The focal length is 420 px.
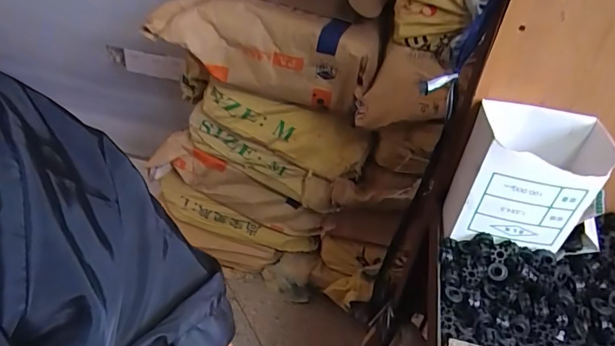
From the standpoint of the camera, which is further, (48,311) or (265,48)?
(265,48)

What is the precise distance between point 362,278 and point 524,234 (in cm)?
83.3

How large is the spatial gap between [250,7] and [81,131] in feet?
2.756

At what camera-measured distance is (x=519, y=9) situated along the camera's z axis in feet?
1.380

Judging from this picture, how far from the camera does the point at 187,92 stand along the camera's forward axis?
1.349m

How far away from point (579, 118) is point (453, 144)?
0.433ft

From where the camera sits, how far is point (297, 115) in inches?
42.15

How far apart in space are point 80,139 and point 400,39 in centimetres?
87.8

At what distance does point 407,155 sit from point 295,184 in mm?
317

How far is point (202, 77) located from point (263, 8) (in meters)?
0.437

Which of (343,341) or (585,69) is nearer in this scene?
(585,69)

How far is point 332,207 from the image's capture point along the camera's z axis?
3.796 ft

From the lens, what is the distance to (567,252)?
1.569 feet

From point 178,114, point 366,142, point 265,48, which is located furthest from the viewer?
point 178,114

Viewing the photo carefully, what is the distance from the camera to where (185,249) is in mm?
296

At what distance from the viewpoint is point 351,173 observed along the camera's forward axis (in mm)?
1069

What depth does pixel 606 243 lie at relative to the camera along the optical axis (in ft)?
1.659

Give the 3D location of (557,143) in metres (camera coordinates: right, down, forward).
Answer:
(0.279, -0.033, 0.487)

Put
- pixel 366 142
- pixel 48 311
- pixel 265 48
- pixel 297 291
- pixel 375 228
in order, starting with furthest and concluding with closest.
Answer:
pixel 297 291 → pixel 375 228 → pixel 366 142 → pixel 265 48 → pixel 48 311

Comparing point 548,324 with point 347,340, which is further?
point 347,340

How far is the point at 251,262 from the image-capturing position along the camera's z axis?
1.435 meters

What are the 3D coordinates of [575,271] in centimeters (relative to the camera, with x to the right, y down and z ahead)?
(28.1, 10.4, 45.5)

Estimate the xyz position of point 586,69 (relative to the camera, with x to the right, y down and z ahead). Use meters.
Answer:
(0.281, -0.105, 0.444)
